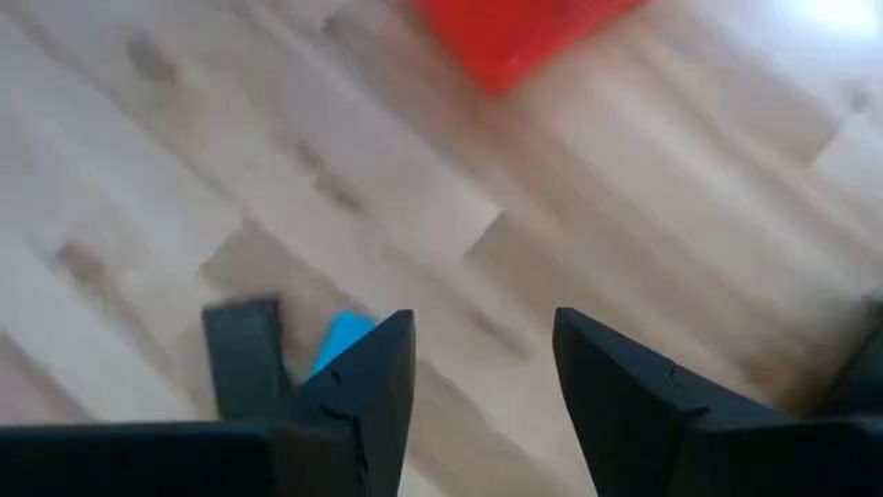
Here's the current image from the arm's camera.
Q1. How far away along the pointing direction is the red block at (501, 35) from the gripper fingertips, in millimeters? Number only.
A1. 179

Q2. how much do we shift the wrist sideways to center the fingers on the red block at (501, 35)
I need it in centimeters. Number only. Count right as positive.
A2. 1.7

